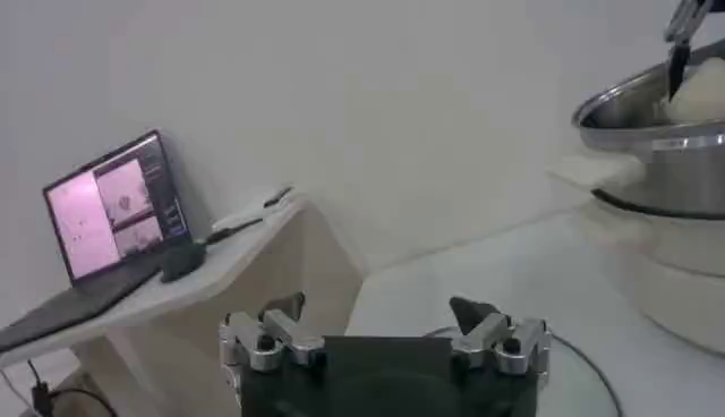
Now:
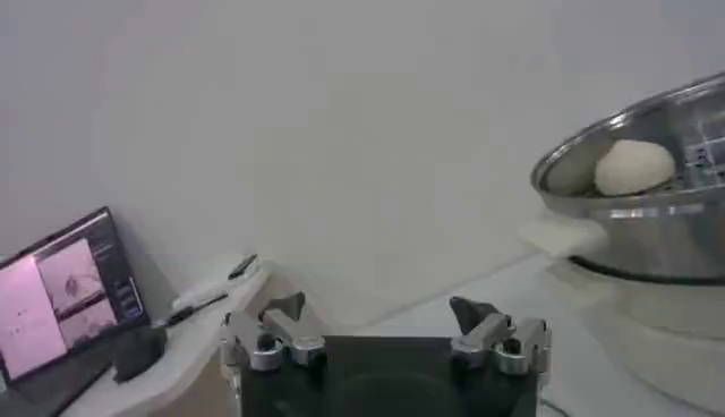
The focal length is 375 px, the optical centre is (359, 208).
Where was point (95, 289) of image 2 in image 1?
[145, 207]
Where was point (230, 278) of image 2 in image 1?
[265, 206]
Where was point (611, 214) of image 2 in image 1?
[652, 146]
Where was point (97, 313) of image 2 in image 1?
[147, 228]
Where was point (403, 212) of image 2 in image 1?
[438, 156]
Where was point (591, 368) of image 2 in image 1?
[609, 314]
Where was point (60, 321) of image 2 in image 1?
[115, 232]
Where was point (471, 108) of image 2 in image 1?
[521, 50]
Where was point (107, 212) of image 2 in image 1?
[156, 135]
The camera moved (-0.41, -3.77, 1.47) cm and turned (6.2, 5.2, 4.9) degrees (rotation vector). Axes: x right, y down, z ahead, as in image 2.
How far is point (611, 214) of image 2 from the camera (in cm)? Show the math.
In image 1: (652, 146)
Lens distortion: small
With the camera's turn undone = (652, 146) rotated by (-6.2, -5.2, -4.9) degrees = (593, 168)
Disparity in y = 168 - 214 = -46 px
Pixels from centre = 168 - 208 = -40 px
Depth = (focal length * move down - pixels from centre * move ahead) / disparity = (375 * (-3.77) - (-40) * 1.47) / (-46) = (-1413.75 - (-58.8)) / (-46) = -1354.95 / (-46) = 29.5 cm
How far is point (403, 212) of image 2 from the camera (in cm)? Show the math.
In image 1: (438, 156)
Lens distortion: small
With the camera's turn undone = (438, 156) rotated by (-6.2, -5.2, -4.9) degrees = (400, 192)
Disparity in y = 192 - 212 = -20 px
Pixels from centre = 192 - 208 = -16 px
Depth = (focal length * move down - pixels from centre * move ahead) / disparity = (375 * (-3.77) - (-16) * 1.47) / (-20) = (-1413.75 - (-23.52)) / (-20) = -1390.23 / (-20) = 69.5 cm
